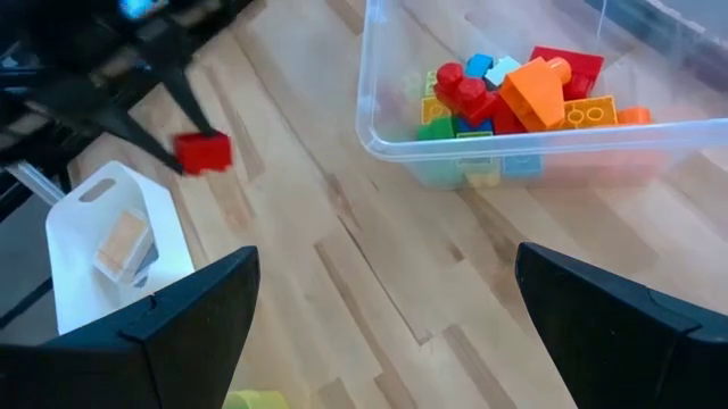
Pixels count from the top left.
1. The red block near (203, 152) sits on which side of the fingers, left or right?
Going by the photo, left.
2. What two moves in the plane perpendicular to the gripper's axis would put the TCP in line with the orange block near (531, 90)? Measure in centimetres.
Shift 14.2cm to the right and 3.6cm up.
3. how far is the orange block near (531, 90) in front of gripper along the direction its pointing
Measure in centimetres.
The orange block near (531, 90): 25.3cm.
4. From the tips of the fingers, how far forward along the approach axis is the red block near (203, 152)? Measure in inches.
Roughly 5.7in.
